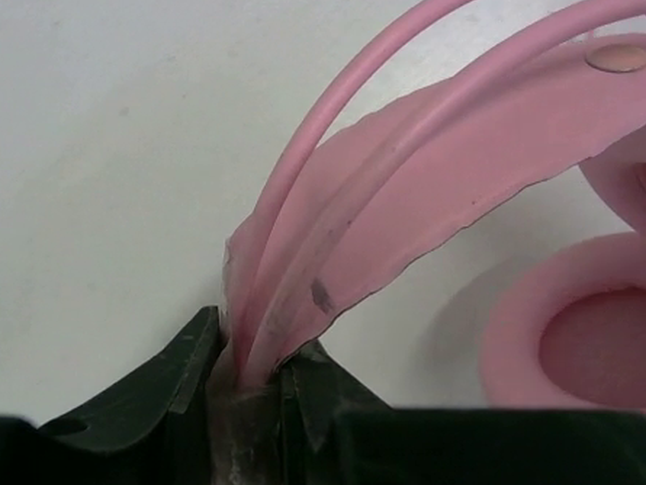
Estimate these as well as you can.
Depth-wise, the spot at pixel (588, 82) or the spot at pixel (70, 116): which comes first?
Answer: Going with the spot at pixel (588, 82).
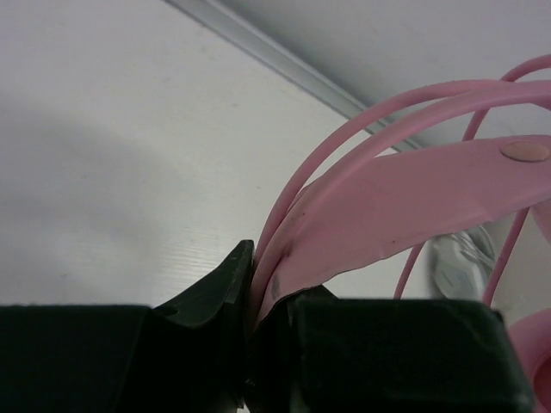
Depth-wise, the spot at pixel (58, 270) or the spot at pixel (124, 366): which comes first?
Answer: Going with the spot at pixel (124, 366).
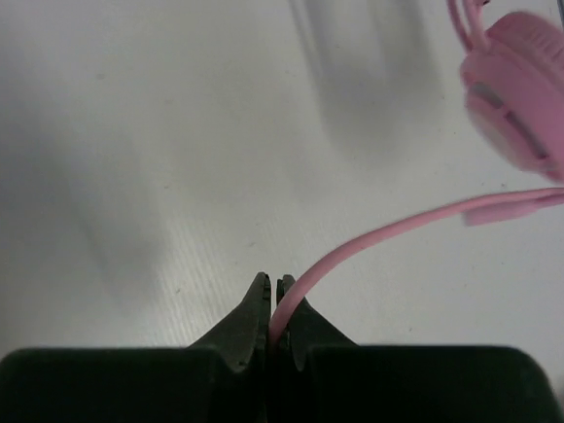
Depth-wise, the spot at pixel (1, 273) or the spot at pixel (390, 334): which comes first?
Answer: Going with the spot at pixel (1, 273).
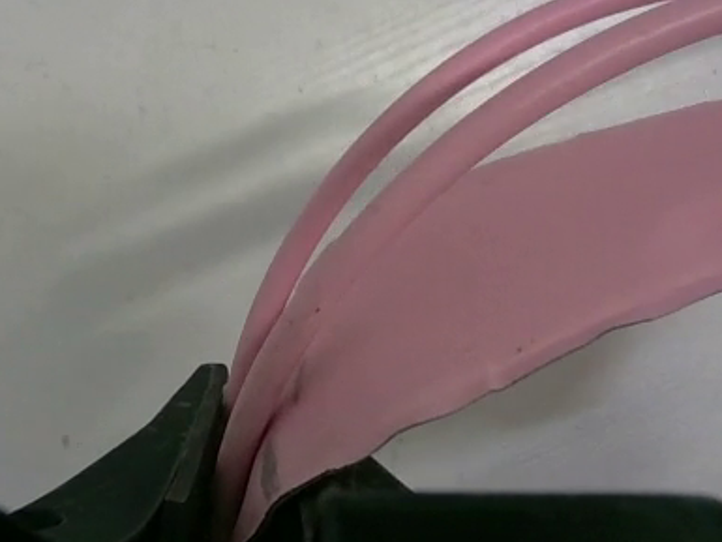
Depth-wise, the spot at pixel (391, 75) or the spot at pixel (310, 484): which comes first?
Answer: Going with the spot at pixel (310, 484).
